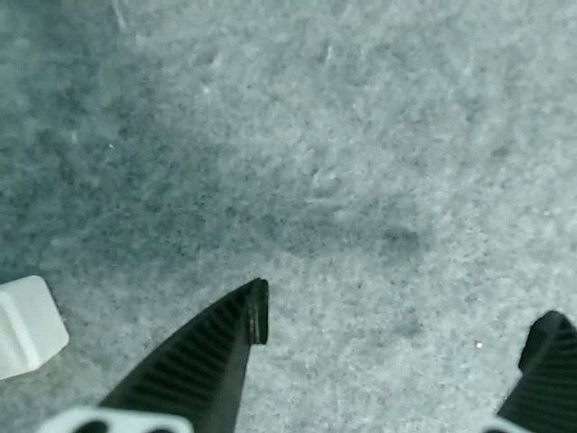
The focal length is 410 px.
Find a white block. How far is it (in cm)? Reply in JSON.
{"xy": [27, 325], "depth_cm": 13.6}
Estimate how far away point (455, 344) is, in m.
0.153
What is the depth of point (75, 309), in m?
0.151
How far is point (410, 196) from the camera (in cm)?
14.3
